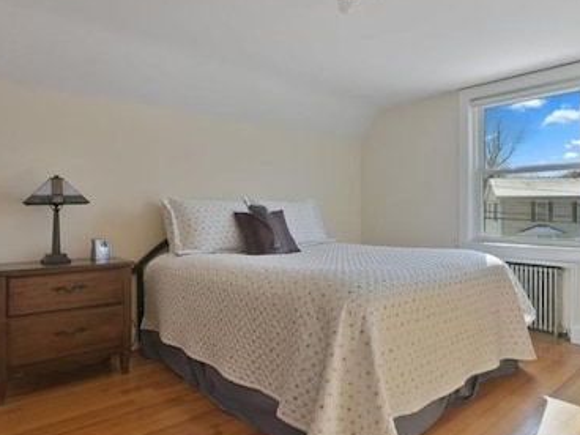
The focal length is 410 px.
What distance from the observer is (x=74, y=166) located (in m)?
2.89

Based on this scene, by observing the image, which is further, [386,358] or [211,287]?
[211,287]

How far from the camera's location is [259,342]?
6.06ft

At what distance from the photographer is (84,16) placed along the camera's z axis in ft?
7.68

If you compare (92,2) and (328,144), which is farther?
(328,144)

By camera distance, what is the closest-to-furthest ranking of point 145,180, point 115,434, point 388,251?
point 115,434, point 388,251, point 145,180

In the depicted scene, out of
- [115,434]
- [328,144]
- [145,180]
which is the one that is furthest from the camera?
[328,144]

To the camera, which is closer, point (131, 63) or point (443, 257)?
point (443, 257)

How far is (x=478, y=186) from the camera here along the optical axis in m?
3.45

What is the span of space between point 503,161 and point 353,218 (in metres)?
1.65

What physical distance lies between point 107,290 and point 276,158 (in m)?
1.86

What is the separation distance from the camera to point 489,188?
3430mm

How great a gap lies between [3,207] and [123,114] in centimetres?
94

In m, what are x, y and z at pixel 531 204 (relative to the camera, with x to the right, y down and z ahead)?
(2.00, -0.11, 3.18)

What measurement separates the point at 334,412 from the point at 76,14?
2.34 m

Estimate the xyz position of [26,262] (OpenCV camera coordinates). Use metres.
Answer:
(-1.56, 0.27, 2.69)

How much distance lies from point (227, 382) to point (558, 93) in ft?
10.1

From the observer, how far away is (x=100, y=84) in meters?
2.87

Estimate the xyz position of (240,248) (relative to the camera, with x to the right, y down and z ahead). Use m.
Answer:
(-0.32, 0.22, 2.97)

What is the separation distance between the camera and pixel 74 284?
8.05 feet

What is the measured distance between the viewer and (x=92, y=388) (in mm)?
2440

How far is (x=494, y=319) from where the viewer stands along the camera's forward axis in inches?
85.3

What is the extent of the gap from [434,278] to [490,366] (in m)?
0.70
